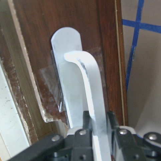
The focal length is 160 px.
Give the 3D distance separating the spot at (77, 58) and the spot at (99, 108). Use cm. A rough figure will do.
Estimated: 5 cm.

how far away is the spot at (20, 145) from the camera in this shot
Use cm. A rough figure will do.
It's 23 cm away.

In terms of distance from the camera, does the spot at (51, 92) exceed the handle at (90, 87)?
Yes

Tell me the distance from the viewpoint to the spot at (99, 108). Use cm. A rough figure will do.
It's roughly 13 cm from the lens.

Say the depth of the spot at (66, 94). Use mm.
Estimated at 146 mm.

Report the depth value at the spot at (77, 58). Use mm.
Approximately 124 mm.

